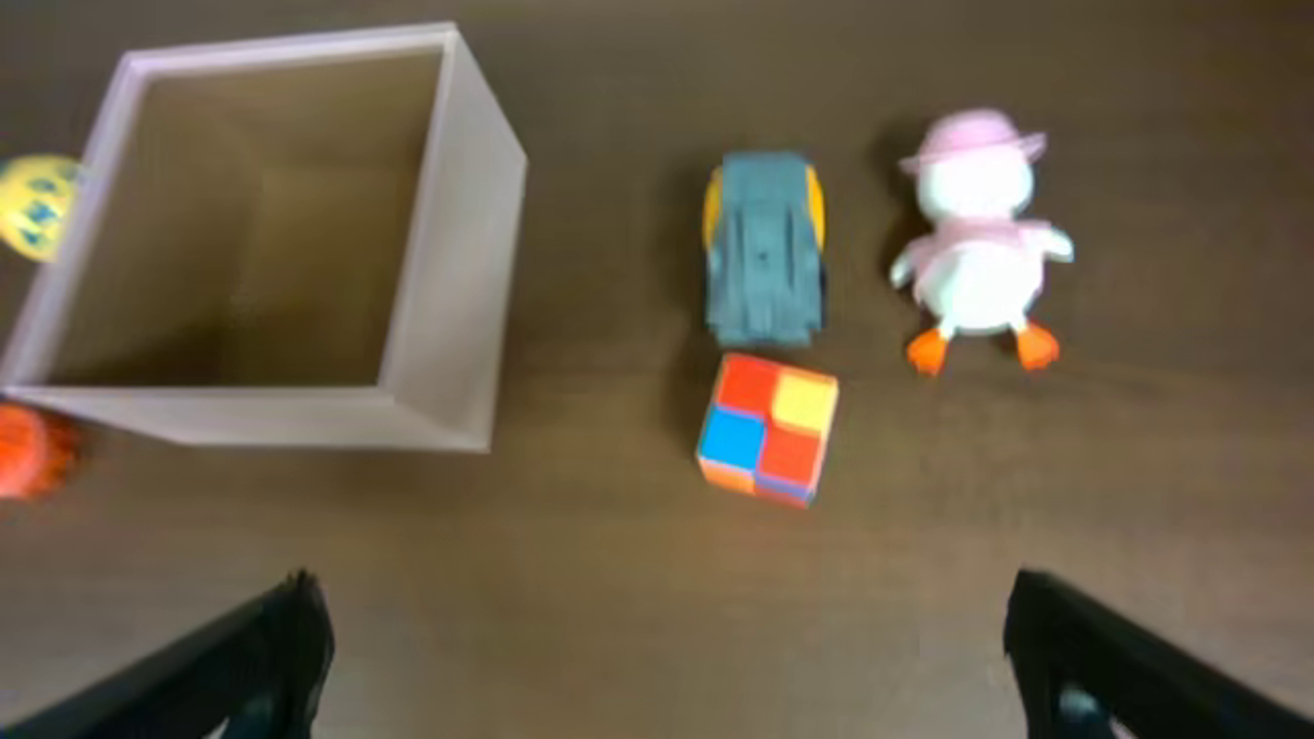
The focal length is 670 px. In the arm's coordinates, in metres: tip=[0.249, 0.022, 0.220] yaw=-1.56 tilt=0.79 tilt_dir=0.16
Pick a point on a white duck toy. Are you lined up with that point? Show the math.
White duck toy: at (974, 265)
Going straight down, the gripper lands at: (723, 610)
Gap right in the picture ≈ 0.120 m
Gap up in the picture ≈ 0.148 m
Picture right, in the arm's axes = (cos(yaw), sin(yaw)) = (cos(-1.56), sin(-1.56)) = (0.011, -1.000)
Picture up, in the arm's axes = (-sin(yaw), cos(yaw)) = (1.000, 0.011)
Move = gap right · picture right + gap up · picture up = 0.120 · (0.011, -1.000) + 0.148 · (1.000, 0.011) = (0.149, -0.118) m
New position = tip + move = (0.249, 0.022) + (0.149, -0.118) = (0.398, -0.096) m
Length of the move = √(0.149² + (-0.118)²) = 0.190 m
Lined up (within 0.02 m)? 0.190 ≥ 0.02, so no
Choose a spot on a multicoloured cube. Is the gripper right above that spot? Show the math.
Multicoloured cube: at (773, 399)
Going straight down, the gripper lands at: (723, 610)
Gap right in the picture ≈ 0.026 m
Gap up in the picture ≈ 0.086 m
Picture right, in the arm's axes = (cos(yaw), sin(yaw)) = (cos(-1.56), sin(-1.56)) = (0.011, -1.000)
Picture up, in the arm's axes = (-sin(yaw), cos(yaw)) = (1.000, 0.011)
Move = gap right · picture right + gap up · picture up = 0.026 · (0.011, -1.000) + 0.086 · (1.000, 0.011) = (0.086, -0.025) m
New position = tip + move = (0.249, 0.022) + (0.086, -0.025) = (0.335, -0.003) m
Length of the move = √(0.086² + (-0.025)²) = 0.090 m
Lined up (within 0.02 m)? 0.090 ≥ 0.02, so no
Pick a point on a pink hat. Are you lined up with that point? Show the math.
Pink hat: at (965, 132)
Going straight down, the gripper lands at: (723, 610)
Gap right in the picture ≈ 0.124 m
Gap up in the picture ≈ 0.216 m
Picture right, in the arm's axes = (cos(yaw), sin(yaw)) = (cos(-1.56), sin(-1.56)) = (0.011, -1.000)
Picture up, in the arm's axes = (-sin(yaw), cos(yaw)) = (1.000, 0.011)
Move = gap right · picture right + gap up · picture up = 0.124 · (0.011, -1.000) + 0.216 · (1.000, 0.011) = (0.217, -0.122) m
New position = tip + move = (0.249, 0.022) + (0.217, -0.122) = (0.466, -0.100) m
Length of the move = √(0.217² + (-0.122)²) = 0.249 m
Lined up (within 0.02 m)? 0.249 ≥ 0.02, so no
